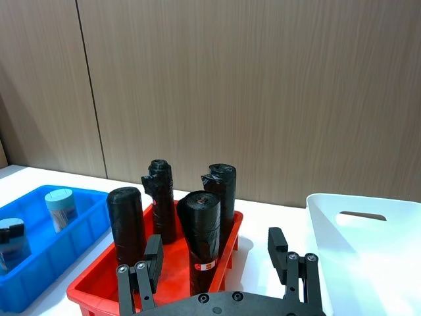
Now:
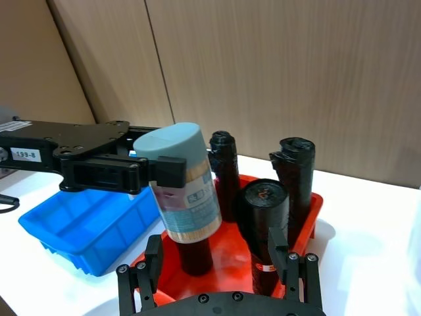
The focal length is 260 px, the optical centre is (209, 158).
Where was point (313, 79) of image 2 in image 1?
[230, 124]
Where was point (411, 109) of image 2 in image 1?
[297, 148]
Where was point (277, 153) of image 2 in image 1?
[208, 175]
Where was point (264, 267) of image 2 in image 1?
[201, 266]
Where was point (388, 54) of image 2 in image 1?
[280, 109]
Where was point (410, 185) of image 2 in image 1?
[302, 206]
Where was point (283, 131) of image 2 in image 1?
[207, 166]
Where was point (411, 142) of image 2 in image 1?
[300, 172]
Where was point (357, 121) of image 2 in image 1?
[263, 157]
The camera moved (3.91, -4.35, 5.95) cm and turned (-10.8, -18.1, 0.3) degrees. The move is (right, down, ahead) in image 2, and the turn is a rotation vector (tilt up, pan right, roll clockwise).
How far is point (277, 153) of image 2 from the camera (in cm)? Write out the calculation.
Match in image 1: (208, 175)
Lens distortion: small
With the camera's turn undone = (208, 175) rotated by (10.8, 18.1, -0.3) degrees = (293, 125)
Parallax in y = 125 - 153 = -28 px
Pixels from centre = 125 - 158 = -33 px
Depth = (focal length * move down - pixels from centre * move ahead) / parallax = (260 * (-4.35) - (-33) * 5.95) / (-28) = (-1131 - (-196.35)) / (-28) = -934.65 / (-28) = 33.4 cm
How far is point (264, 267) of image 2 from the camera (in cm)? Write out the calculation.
Match in image 1: (201, 266)
Lens distortion: small
With the camera's turn undone = (201, 266) rotated by (10.8, 18.1, -0.3) degrees = (284, 215)
Parallax in y = 215 - 267 = -52 px
Pixels from centre = 215 - 158 = 57 px
Depth = (focal length * move down - pixels from centre * move ahead) / parallax = (260 * (-4.35) - 57 * 5.95) / (-52) = (-1131 - 339.15) / (-52) = -1470.15 / (-52) = 28.3 cm
